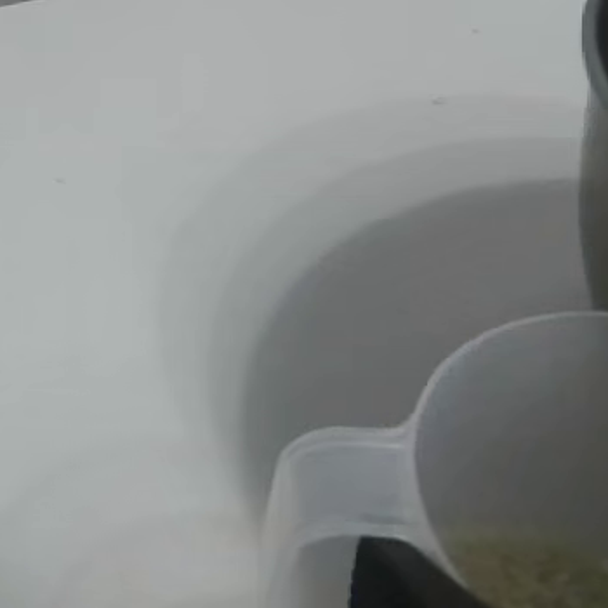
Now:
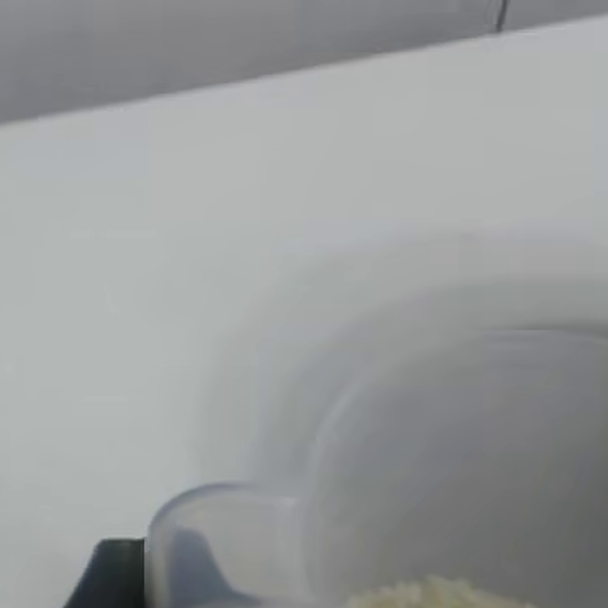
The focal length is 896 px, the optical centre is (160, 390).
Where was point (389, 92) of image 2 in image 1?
out of view
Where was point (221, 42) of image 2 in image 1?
out of view
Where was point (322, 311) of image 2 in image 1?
[286, 170]
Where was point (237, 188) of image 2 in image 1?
[201, 53]
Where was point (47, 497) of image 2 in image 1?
[10, 353]
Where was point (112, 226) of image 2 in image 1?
[73, 94]
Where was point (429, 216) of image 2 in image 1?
[397, 74]
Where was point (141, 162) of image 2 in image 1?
[103, 31]
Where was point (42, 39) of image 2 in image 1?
out of view
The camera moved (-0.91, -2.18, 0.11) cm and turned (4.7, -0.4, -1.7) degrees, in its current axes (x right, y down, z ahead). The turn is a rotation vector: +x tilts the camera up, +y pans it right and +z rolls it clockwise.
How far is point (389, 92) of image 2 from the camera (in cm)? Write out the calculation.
Match in image 1: out of view, so can't triangulate
Depth ≈ 44.2 cm
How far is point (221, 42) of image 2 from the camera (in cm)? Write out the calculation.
Match in image 1: out of view, so can't triangulate
Depth ≈ 51.7 cm
